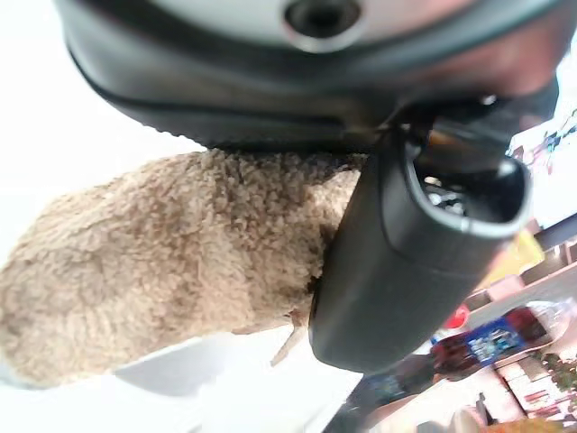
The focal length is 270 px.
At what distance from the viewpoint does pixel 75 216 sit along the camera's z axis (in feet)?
0.278

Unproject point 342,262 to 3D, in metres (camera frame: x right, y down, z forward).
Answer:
(0.010, 0.009, 0.069)

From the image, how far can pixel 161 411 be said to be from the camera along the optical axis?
0.431ft

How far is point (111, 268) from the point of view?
78mm

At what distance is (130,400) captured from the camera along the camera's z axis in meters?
0.124

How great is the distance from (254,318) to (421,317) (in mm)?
44

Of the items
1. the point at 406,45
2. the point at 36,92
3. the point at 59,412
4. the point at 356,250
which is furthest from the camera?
the point at 36,92

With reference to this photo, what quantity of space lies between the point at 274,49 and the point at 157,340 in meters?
0.085

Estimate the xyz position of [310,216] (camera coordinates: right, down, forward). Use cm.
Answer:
(0.2, -0.2, 7.1)

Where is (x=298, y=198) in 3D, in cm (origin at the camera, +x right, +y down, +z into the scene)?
(-0.1, -0.7, 7.0)

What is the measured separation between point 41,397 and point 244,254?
10.4 centimetres

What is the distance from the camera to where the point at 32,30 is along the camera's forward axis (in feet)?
0.505

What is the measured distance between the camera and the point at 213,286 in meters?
0.076

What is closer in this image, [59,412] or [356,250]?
[356,250]

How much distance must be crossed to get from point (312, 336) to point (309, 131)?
0.056 meters

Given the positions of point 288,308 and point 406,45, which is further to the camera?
point 288,308

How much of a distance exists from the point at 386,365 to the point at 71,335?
0.094 meters

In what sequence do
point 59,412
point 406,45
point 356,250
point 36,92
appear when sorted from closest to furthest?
point 406,45 → point 356,250 → point 59,412 → point 36,92

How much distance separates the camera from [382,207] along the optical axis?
0.180 ft

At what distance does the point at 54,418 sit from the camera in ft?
0.331

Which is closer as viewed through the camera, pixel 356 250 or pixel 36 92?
pixel 356 250

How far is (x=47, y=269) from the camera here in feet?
0.260

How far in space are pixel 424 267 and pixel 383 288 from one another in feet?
0.034
